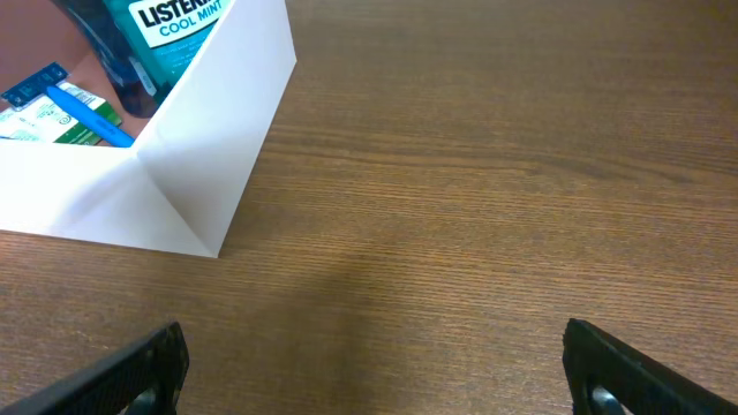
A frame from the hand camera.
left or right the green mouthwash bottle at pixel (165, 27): left
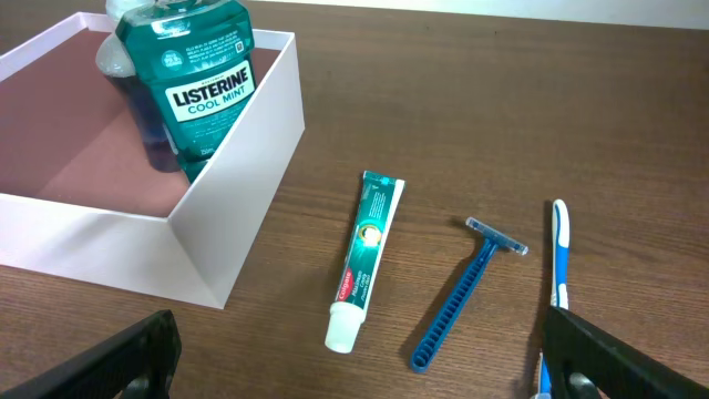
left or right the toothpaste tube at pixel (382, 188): right
